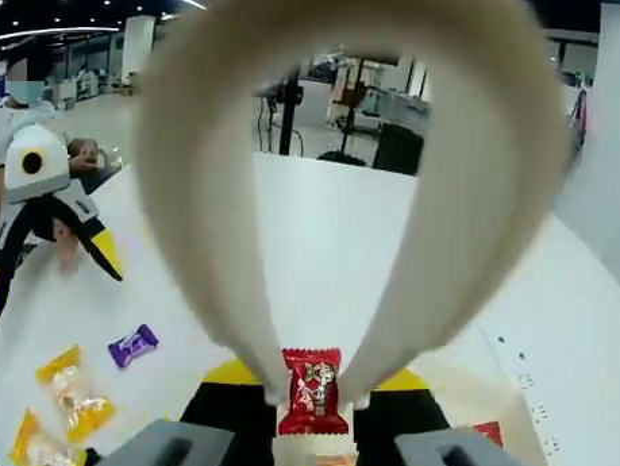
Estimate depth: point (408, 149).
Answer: Around 238.0 cm
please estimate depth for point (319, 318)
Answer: Around 25.7 cm
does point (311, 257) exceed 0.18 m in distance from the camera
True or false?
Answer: True
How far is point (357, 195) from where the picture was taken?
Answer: Around 50.1 cm
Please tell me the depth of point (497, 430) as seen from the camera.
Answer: Around 14.6 cm
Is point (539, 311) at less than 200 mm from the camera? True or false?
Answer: False
